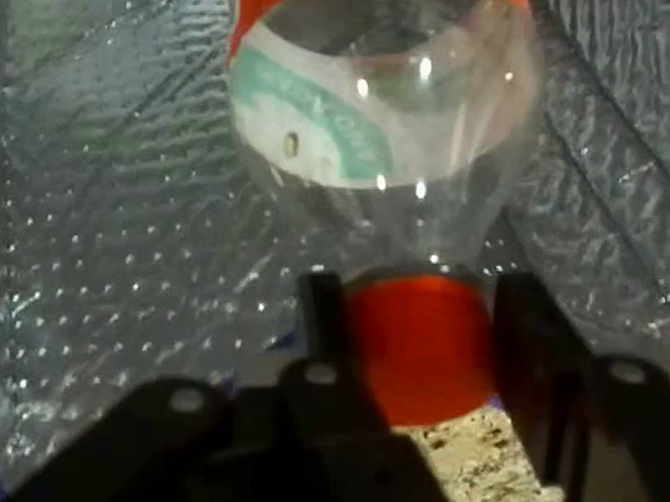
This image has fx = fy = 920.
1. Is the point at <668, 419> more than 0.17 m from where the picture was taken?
no
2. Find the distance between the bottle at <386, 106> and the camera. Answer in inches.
I'd estimate 6.5 in.
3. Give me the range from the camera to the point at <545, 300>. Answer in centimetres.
That's 15.8 cm.
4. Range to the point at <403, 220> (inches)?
Somewhere near 6.6 in.
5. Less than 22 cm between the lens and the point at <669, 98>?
no
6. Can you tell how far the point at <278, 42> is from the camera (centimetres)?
The camera is 16.7 cm from the point at <278, 42>.
